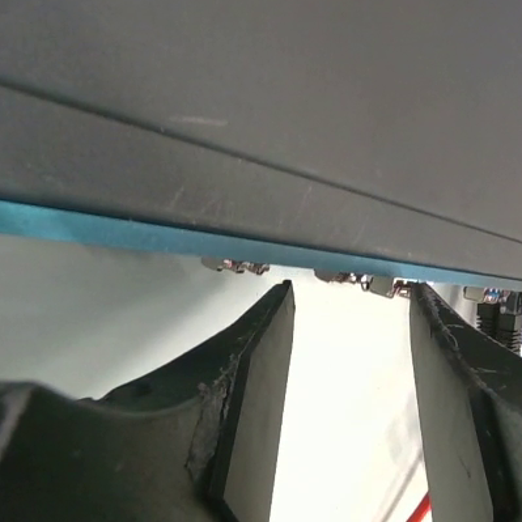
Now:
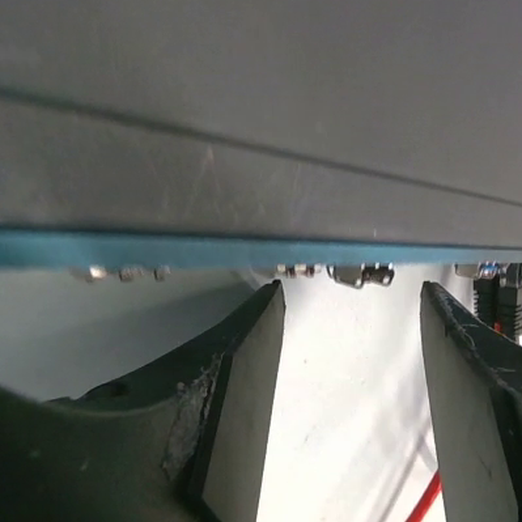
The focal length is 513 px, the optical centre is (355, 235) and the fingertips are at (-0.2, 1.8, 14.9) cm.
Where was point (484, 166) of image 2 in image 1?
[490, 207]
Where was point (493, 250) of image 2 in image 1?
[495, 278]
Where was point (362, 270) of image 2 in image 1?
[393, 285]
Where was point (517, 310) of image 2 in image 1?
[514, 335]
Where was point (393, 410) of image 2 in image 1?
[401, 417]
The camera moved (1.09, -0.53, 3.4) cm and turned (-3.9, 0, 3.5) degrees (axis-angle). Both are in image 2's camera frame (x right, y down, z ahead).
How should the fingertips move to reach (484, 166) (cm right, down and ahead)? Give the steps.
Match in image 1: (490, 207)
Lens distortion: small
Corrected for the turn = (490, 207) rotated by (3.9, 0, -3.5) degrees = (488, 164)
Disparity in x = 488 - 484 = 4 px, too small to triangulate
Depth ≈ 15.5 cm
Right of the camera = (x - centre x) · depth / focal length = (484 - 355) · 15.5 / 513 = 3.9 cm
Down from the camera = (y - centre y) · depth / focal length = (166 - 235) · 15.5 / 513 = -2.1 cm
Offset = (right, down, depth) - fingertips = (3.9, -2.1, 15.5) - (-0.2, 1.8, 14.9) = (4.1, -3.9, 0.6) cm
Between the fingers? no
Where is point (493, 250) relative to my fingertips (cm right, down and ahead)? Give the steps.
Match in image 1: (495, 278)
Lens distortion: small
Corrected for the turn = (495, 278) rotated by (3.9, 0, -3.5) degrees = (496, 234)
Disparity in y = 234 - 250 = -16 px
Pixels from centre = 234 - 235 = -1 px
Depth = (focal length · move down - pixels from centre · move ahead) / disparity = (513 · (-0.53) - (-1) · 3.4) / (-16) = (-271.89 - (-3.4)) / (-16) = -268.49 / (-16) = 16.8 cm
Right of the camera = (x - centre x) · depth / focal length = (493 - 355) · 16.8 / 513 = 4.5 cm
Down from the camera = (y - centre y) · depth / focal length = (250 - 235) · 16.8 / 513 = 0.5 cm
Offset = (right, down, depth) - fingertips = (4.5, 0.5, 16.8) - (-0.2, 1.8, 14.9) = (4.7, -1.3, 1.9) cm
Between the fingers? no
